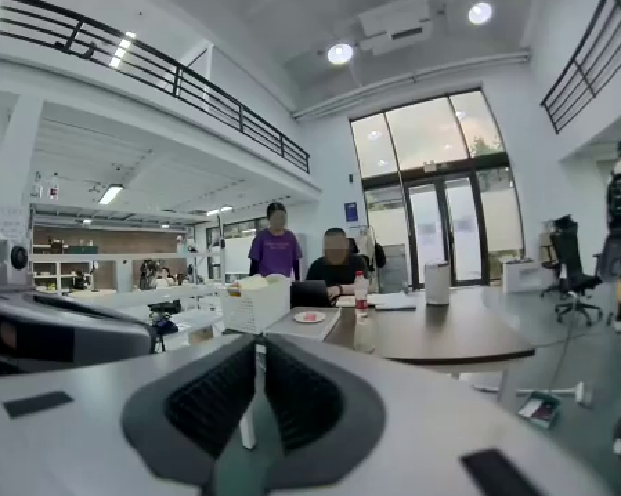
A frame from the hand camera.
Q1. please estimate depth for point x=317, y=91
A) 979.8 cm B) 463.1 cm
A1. B

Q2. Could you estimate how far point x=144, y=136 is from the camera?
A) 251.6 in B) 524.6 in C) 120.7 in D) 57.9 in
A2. D

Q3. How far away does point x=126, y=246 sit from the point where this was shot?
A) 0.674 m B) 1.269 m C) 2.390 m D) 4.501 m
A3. D

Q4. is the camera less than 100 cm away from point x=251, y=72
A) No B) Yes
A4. A

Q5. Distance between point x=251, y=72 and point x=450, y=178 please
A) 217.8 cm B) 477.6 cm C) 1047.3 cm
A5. B

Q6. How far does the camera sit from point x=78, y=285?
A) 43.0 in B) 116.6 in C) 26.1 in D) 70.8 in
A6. B

